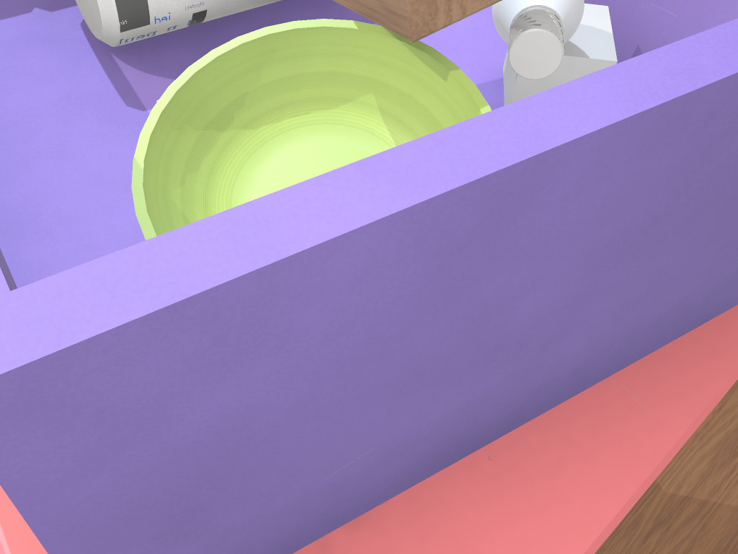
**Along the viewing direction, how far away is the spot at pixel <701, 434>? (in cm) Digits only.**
122.1

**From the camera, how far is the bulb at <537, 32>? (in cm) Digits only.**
24.1

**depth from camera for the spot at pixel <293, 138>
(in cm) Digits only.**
25.1

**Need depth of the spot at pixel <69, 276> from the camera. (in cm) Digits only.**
10.7

